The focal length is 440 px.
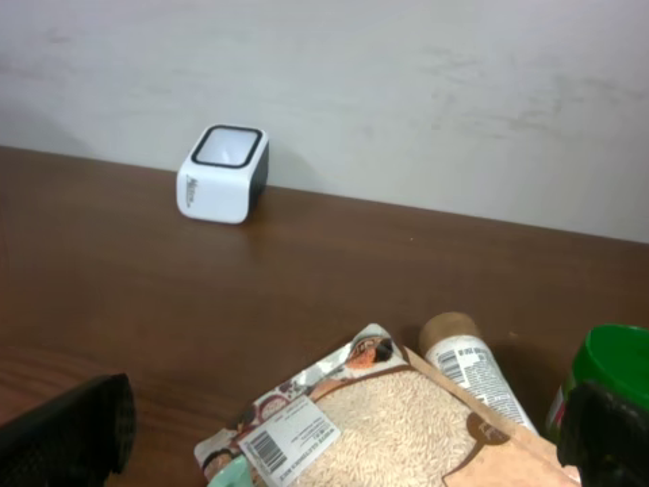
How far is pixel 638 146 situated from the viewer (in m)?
0.52

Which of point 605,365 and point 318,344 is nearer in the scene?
point 605,365

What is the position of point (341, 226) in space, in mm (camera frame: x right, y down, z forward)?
(22, -21, 553)

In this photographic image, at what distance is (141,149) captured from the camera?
679 mm

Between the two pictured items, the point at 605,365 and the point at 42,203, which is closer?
the point at 605,365

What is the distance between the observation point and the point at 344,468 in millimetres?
239

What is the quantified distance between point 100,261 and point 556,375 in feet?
1.43

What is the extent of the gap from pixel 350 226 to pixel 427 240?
0.10m

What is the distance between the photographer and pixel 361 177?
24.35 inches

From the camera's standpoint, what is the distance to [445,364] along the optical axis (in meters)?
0.29

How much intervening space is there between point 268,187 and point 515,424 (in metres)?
0.48

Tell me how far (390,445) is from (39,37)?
714mm

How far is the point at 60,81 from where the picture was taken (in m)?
0.66

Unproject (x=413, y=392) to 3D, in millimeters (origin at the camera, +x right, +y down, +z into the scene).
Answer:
(55, 93, 270)

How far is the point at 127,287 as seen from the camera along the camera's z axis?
1.369 ft

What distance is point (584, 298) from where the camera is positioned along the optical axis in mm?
447

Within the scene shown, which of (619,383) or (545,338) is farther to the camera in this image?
(545,338)

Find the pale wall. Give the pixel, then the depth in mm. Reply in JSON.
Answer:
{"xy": [453, 81], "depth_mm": 532}
